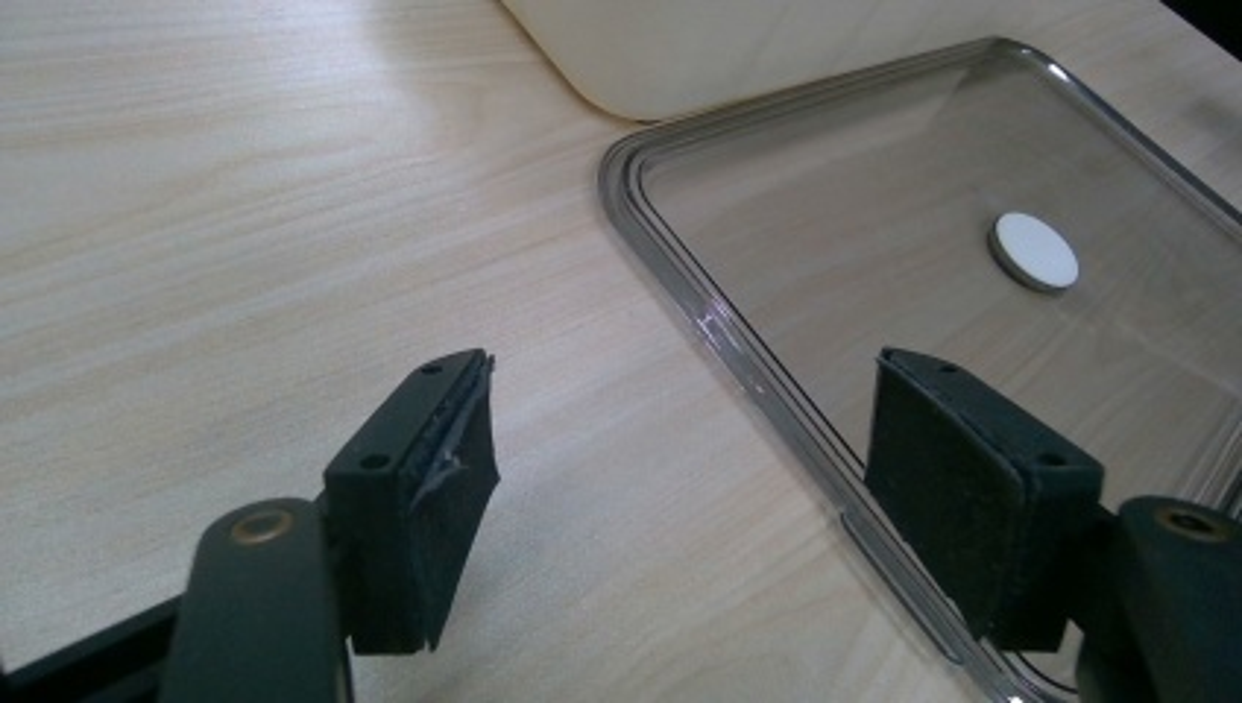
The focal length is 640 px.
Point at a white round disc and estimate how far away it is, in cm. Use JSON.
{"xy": [1032, 250], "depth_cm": 24.2}
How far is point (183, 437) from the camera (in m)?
0.129
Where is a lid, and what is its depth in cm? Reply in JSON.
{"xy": [809, 206], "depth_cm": 22.5}
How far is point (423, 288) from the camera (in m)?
0.162
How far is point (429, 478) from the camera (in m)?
0.074
